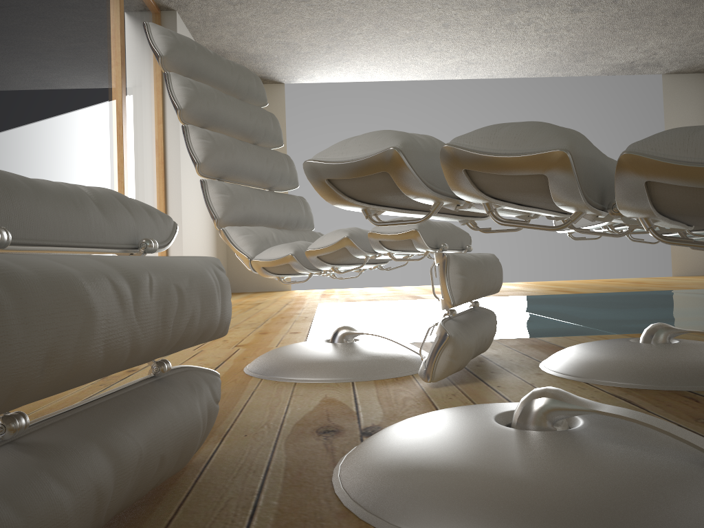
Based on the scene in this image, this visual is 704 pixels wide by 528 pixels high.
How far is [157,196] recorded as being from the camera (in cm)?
488

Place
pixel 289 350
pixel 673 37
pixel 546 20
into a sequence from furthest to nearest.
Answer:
pixel 673 37 > pixel 546 20 > pixel 289 350

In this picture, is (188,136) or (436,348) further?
(188,136)

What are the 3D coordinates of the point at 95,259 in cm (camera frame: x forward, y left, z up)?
(59, 25, -1)

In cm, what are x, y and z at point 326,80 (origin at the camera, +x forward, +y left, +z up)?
(716, 29, 194)

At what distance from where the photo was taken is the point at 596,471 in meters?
0.65

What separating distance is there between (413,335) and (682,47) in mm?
5794

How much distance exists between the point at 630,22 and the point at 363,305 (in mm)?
3880

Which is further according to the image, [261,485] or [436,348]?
[436,348]

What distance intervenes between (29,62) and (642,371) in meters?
2.84

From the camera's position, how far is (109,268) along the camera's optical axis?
0.59 m

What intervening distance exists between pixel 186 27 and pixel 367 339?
4.58 meters

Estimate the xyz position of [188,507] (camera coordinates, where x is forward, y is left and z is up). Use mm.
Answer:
(725, 194, -311)

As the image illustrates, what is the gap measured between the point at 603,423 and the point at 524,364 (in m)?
0.85

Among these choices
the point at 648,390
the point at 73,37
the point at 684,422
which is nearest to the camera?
the point at 684,422

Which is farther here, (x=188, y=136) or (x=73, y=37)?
(x=73, y=37)

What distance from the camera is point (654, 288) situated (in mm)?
4963

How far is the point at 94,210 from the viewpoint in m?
0.72

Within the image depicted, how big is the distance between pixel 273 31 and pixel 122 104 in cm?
206

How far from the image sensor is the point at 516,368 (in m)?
1.56

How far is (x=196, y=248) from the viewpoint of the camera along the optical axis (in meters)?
5.53

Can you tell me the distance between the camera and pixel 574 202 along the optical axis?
22.3 inches

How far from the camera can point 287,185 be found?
2.04 metres
